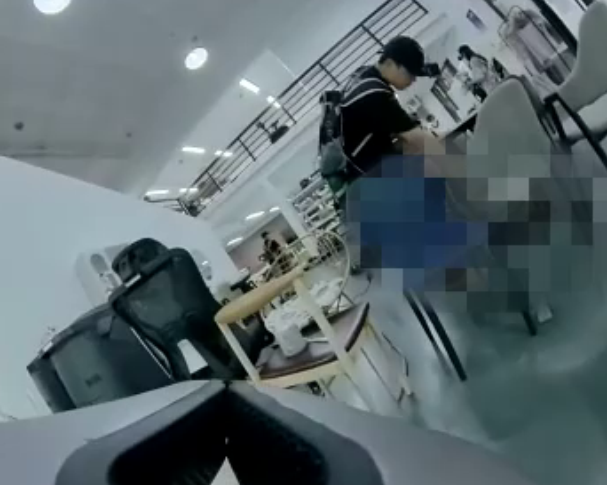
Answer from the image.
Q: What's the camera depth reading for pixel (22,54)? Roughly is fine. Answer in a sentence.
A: Along the camera's viewing axis, pixel (22,54) is 2.4 m out.
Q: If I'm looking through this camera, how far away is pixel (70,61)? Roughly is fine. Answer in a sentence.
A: From where the picture was taken, pixel (70,61) is about 3.3 m away.
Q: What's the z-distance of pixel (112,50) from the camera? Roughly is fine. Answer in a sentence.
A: Looking through the camera, pixel (112,50) is about 3.8 m away.
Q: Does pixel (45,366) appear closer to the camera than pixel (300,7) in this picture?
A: Yes.
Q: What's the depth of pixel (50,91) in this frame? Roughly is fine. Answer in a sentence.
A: The distance between the lens and pixel (50,91) is 3.4 m.
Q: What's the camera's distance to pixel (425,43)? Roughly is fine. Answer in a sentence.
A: Pixel (425,43) has a depth from the camera of 4.8 m.
